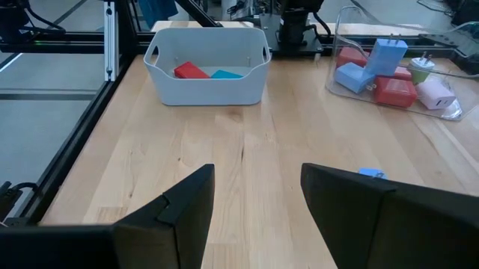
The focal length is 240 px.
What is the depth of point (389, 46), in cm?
39.7
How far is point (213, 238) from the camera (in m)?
0.264
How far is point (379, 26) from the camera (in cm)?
67.1
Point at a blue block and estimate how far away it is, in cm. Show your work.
Location: (353, 78)
Endpoints: (339, 68), (366, 84)
Size in pixels = sqrt((366 - 339)**2 + (84 - 68)**2) = 31 px
Physical size ~ 5.8 cm
Distance = focal length * physical size / size in pixels = 240 * 5.8 / 31 = 44.9 cm
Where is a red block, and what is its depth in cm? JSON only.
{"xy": [394, 93], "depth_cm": 41.0}
